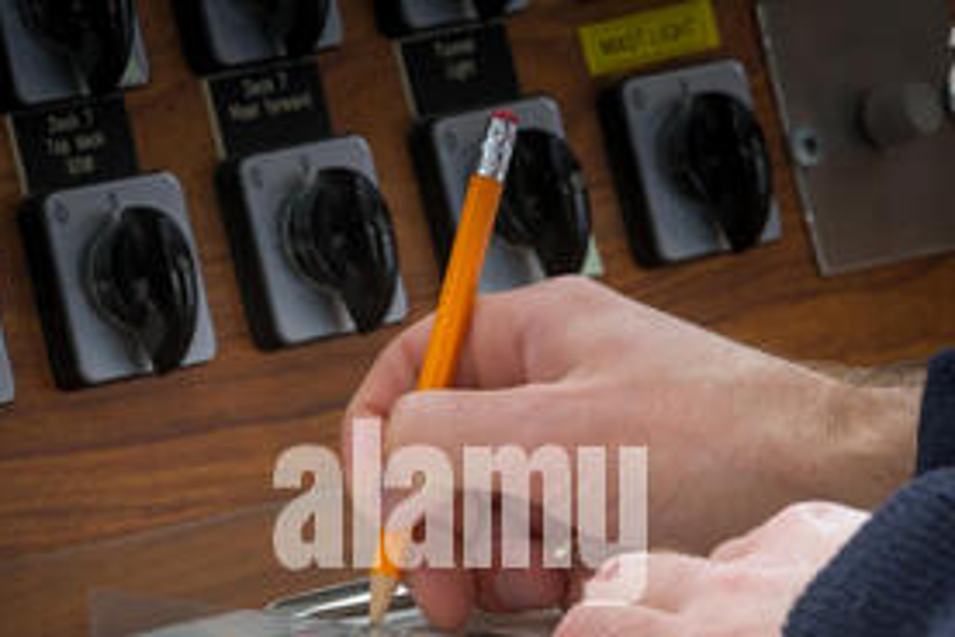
In three-dimensional space, how far apart are the metal switch plate at (67,278) and the black rotary switch knob at (347,244)?
[1] 9.4 centimeters
[2] 5.4 centimeters
1
The length of the black rotary switch knob at (347,244) is what?
[1] 10.4 centimeters
[2] 20.7 centimeters
[3] 2.6 centimeters
[4] 5.2 centimeters
4
Is the breadth of the metal switch plate at (67,278) smaller than 12 centimeters?
[1] Yes
[2] No
1
How about the black rotary switch knob at (347,244), does it exceed 1.7 centimeters across?
[1] No
[2] Yes
2
what depth is the black rotary switch knob at (347,244) at
[1] 17.9 centimeters
[2] 112.0 centimeters
[3] 60.8 centimeters
[4] 33.0 centimeters
2
